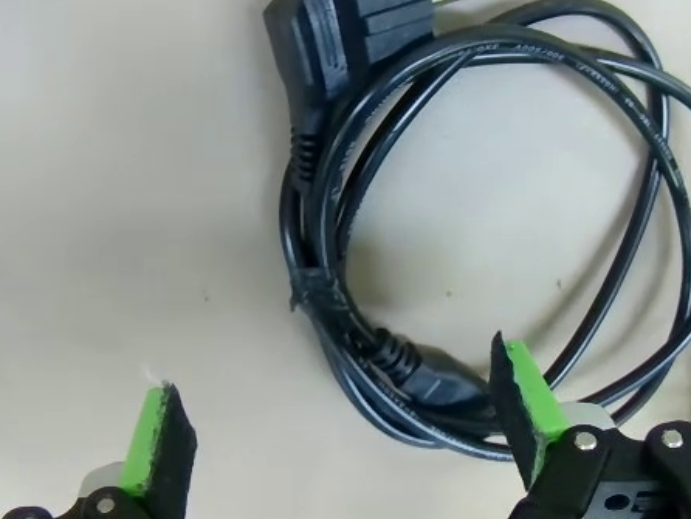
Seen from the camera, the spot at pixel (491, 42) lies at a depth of 130 mm.
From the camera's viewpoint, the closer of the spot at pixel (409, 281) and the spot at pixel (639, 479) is the spot at pixel (639, 479).
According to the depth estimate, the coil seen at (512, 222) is 187 mm from the camera.
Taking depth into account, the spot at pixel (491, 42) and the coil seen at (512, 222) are 73 mm apart.
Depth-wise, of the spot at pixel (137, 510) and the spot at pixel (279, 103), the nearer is the spot at pixel (137, 510).
